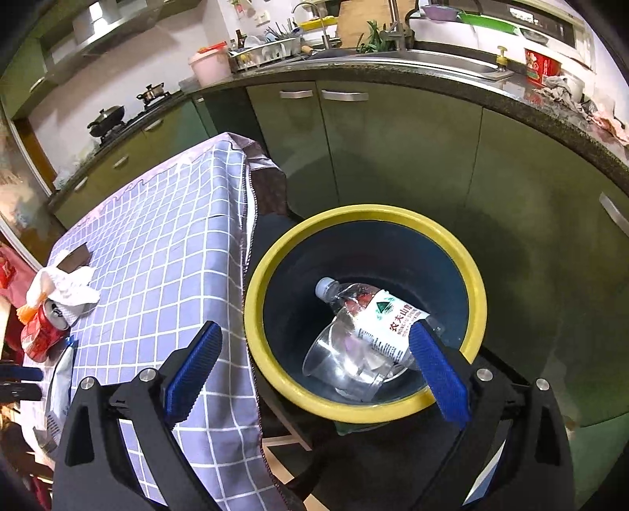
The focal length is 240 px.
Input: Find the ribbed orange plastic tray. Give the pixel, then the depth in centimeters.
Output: There isn't a ribbed orange plastic tray in this view.
